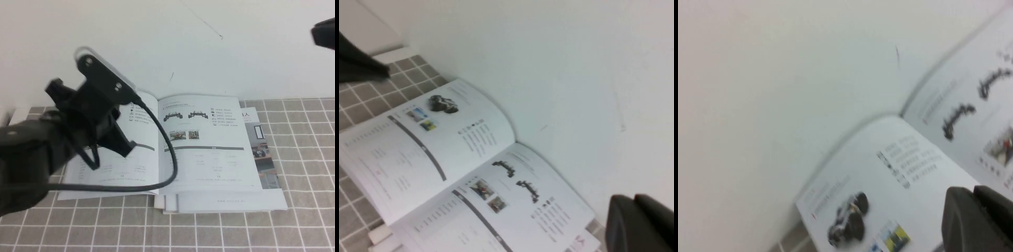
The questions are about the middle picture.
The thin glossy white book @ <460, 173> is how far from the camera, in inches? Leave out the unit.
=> 22.0
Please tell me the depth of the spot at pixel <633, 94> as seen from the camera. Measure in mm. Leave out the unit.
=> 437
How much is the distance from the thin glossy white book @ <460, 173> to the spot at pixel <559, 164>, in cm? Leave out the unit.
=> 18.6
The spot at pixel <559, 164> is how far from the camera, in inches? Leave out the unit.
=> 23.5
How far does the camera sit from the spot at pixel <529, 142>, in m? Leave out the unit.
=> 0.627
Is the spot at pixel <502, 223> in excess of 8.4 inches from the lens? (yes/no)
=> Yes
